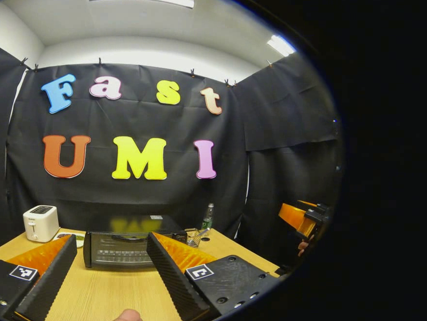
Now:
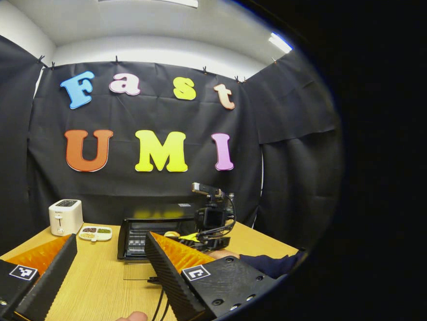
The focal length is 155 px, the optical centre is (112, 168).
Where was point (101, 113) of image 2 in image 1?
[79, 118]
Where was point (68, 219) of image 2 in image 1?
[42, 226]
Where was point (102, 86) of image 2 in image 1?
[83, 89]
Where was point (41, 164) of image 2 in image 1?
[19, 169]
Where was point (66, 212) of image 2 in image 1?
[40, 220]
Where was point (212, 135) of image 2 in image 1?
[195, 142]
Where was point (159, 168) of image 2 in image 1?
[137, 175]
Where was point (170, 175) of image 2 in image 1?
[148, 183]
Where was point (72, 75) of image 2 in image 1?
[54, 78]
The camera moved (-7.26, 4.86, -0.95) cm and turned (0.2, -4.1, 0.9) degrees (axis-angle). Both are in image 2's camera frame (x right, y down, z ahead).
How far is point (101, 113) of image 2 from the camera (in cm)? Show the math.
Same point in image 1: (79, 118)
Lens distortion: too large to triangulate
Depth ≈ 92.6 cm
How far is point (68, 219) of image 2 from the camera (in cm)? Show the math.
Same point in image 1: (42, 226)
Lens distortion: too large to triangulate
Depth ≈ 58.1 cm
